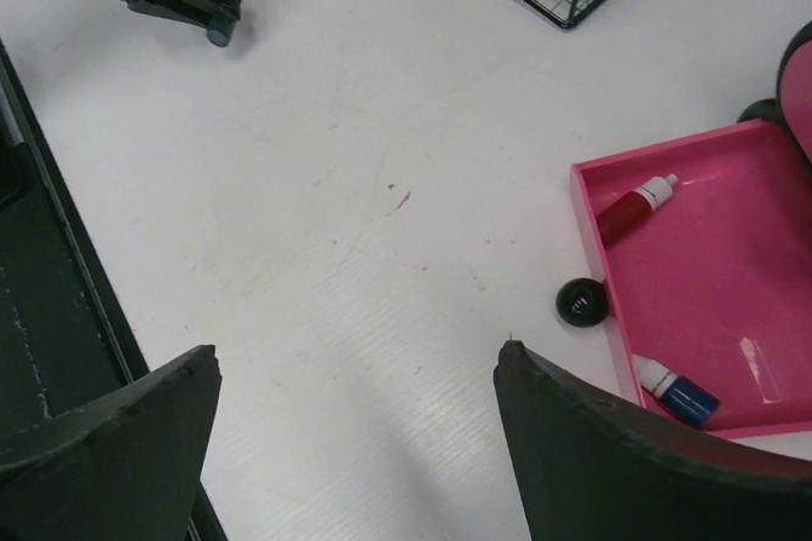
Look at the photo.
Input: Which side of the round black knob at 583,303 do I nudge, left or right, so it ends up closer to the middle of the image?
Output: right
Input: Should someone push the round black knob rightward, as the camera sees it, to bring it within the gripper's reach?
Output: no
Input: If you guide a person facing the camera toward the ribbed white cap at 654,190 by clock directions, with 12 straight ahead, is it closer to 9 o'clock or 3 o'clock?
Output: 9 o'clock
